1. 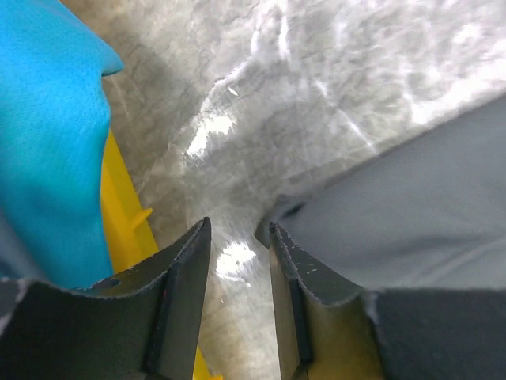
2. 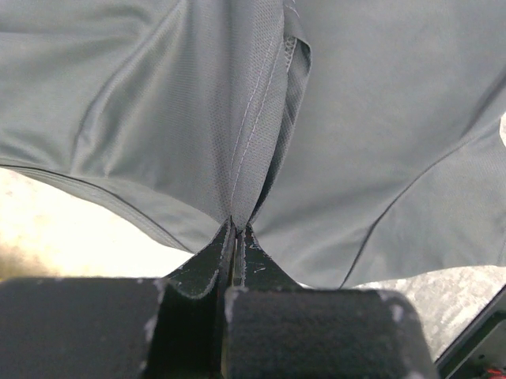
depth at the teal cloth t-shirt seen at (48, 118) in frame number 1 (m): 0.080
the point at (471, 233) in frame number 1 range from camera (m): 0.196
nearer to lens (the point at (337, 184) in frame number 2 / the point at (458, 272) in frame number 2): point at (337, 184) in frame number 2
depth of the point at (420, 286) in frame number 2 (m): 0.287
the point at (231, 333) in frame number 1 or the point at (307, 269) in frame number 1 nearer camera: point at (307, 269) in frame number 1
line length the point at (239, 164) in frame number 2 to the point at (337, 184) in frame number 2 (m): 0.123
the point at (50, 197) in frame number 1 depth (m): 0.089
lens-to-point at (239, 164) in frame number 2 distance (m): 0.140
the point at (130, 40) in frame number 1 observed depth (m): 0.165
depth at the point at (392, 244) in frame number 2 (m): 0.266
